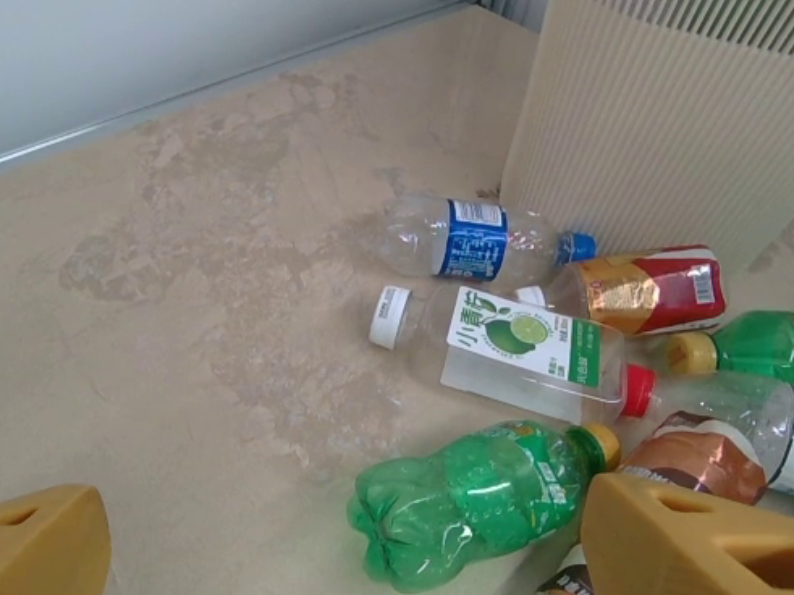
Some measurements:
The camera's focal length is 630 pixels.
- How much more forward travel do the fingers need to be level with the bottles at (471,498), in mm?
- 153 millimetres
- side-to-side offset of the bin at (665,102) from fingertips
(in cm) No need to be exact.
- right 21 centimetres
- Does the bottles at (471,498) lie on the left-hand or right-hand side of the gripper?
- right
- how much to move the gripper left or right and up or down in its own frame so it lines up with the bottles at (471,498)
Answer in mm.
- right 63 millimetres and down 154 millimetres
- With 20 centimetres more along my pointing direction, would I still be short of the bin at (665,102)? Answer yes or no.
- yes
